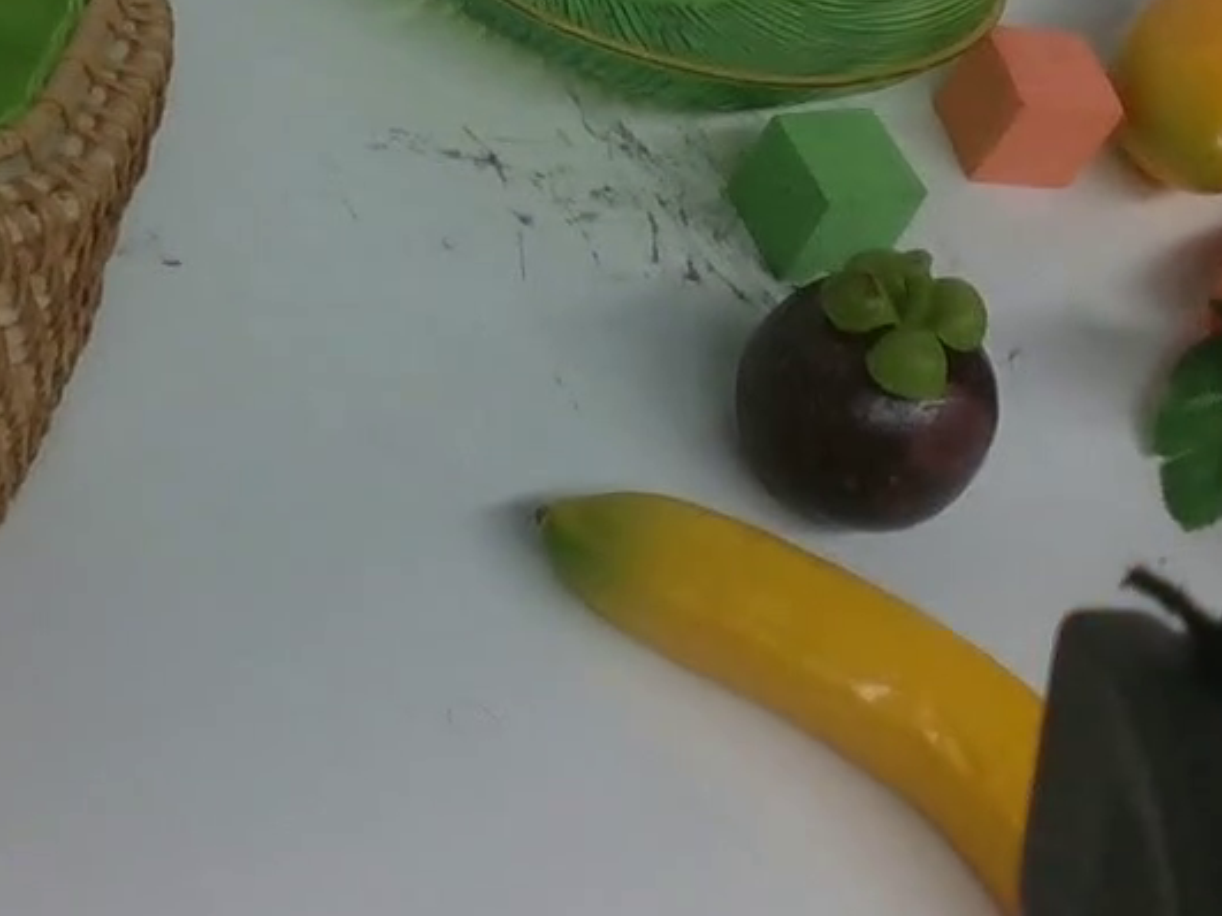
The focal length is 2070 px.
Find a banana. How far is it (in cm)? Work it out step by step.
Position in the image: (767, 617)
Edge pixels: (778, 713), (873, 585)
Span in the image = sqrt((873 - 778)^2 + (713 - 585)^2) = 159 px
Actual span: about 3.6 cm
Distance = focal length * actual span / span in the image = 2070 * 3.6 / 159 = 46.9 cm
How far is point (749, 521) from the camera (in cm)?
52.3
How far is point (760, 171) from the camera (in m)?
0.588
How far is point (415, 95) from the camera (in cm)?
59.6
